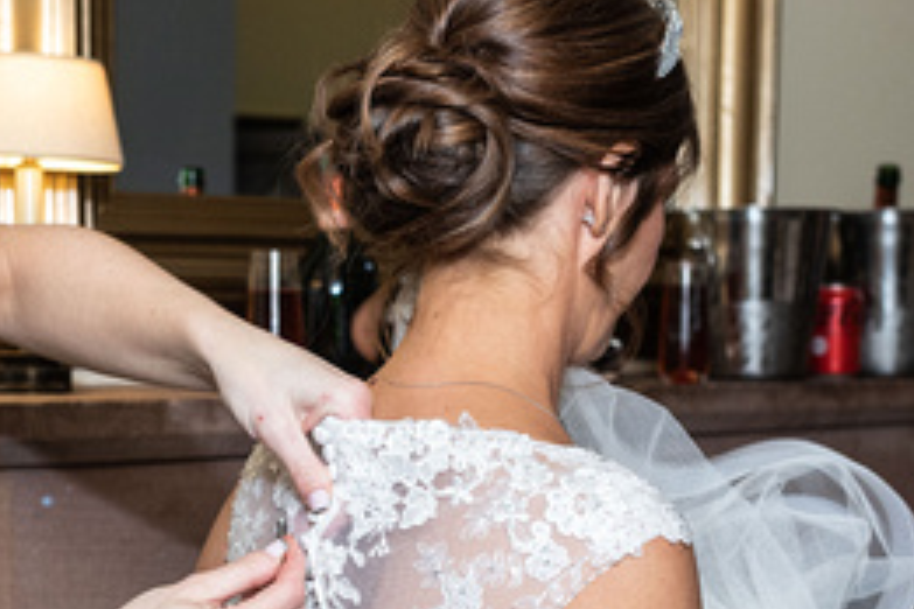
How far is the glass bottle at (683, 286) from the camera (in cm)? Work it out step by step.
Edge pixels: (683, 212), (683, 384)
Physical size ~ 23.8 cm
Apparent size = 384 - 212 = 172 px
Focal length ~ 1830 px
Distance = focal length * physical size / apparent size = 1830 * 23.8 / 172 = 253.2 cm
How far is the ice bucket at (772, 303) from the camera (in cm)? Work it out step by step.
Edge pixels: (771, 207), (771, 380)
Physical size ~ 24.6 cm
Apparent size = 380 - 207 = 173 px
Distance = focal length * physical size / apparent size = 1830 * 24.6 / 173 = 260.2 cm
